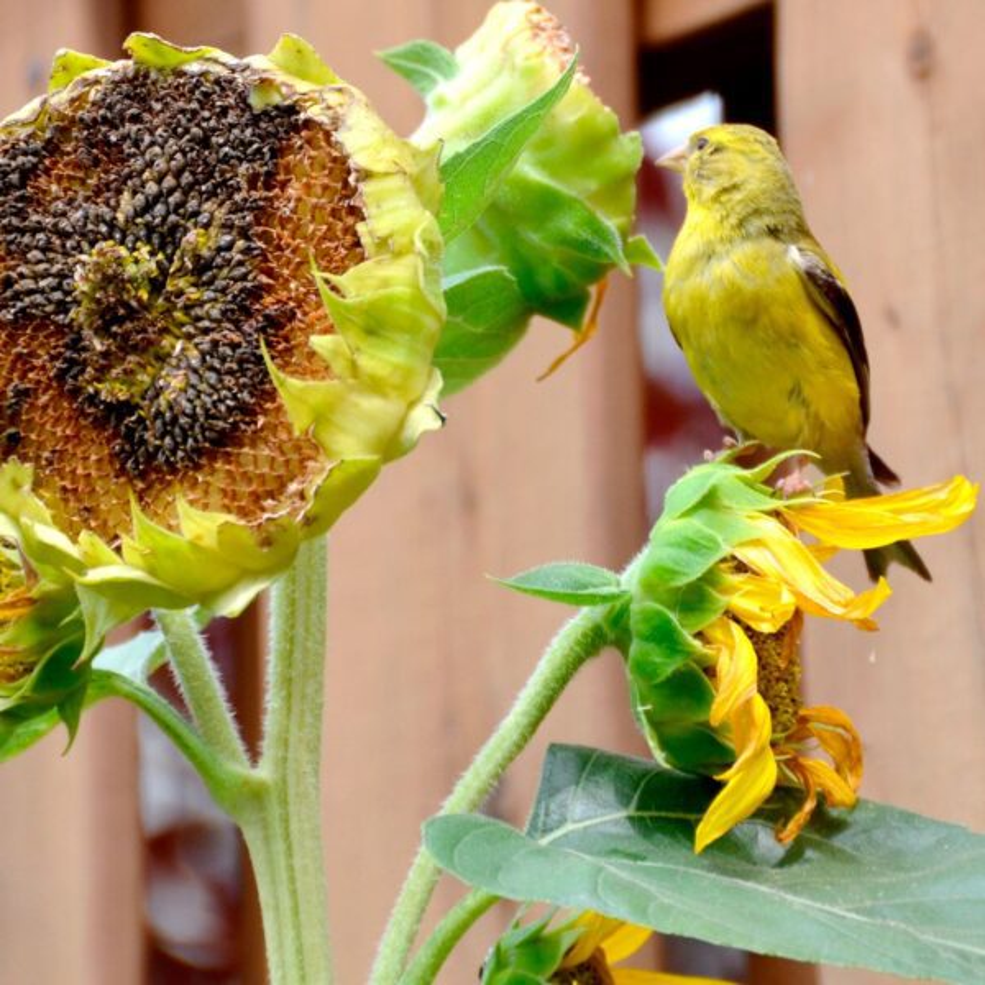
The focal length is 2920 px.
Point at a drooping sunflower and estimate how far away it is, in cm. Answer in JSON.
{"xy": [755, 627], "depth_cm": 67.9}
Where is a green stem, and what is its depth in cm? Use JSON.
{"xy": [490, 775], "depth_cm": 69.4}
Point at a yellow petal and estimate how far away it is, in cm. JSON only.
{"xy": [887, 514], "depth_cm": 70.4}
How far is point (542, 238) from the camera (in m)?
0.760
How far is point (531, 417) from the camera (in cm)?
95.0
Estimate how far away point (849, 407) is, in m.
0.997
